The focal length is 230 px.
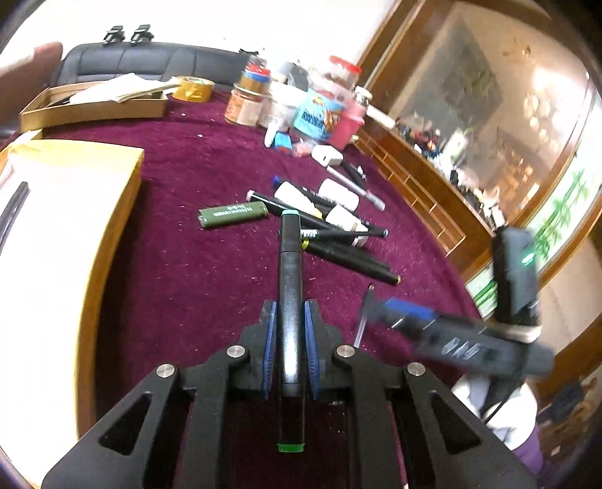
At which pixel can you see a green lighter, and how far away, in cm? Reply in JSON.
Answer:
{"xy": [233, 214], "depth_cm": 23.4}

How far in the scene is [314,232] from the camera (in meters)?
0.25

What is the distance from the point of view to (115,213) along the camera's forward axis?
13.9 cm

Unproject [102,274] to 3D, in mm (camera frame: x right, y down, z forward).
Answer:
(-129, 19, 121)

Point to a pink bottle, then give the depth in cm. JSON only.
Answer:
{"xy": [346, 129], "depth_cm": 52.3}

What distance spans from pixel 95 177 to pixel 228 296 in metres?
0.17

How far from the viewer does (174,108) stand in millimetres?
387

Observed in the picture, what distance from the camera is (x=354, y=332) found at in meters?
0.21

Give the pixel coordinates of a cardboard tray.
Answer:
[94,105]

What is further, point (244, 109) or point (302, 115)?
point (302, 115)

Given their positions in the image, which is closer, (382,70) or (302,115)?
(302,115)

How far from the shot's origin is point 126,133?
0.27 m

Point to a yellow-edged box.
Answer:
(57, 245)

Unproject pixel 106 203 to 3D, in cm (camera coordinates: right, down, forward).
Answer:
(-14.0, -3.3, 13.5)

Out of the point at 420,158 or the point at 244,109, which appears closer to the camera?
the point at 244,109

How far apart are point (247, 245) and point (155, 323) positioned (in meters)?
0.12

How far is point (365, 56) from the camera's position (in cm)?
119.1

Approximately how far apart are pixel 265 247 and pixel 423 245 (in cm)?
33.3

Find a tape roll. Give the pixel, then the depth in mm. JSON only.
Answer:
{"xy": [194, 88], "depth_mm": 426}

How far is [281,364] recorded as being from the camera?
102 millimetres

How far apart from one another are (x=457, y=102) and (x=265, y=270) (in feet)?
4.81

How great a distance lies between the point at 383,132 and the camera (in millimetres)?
1127
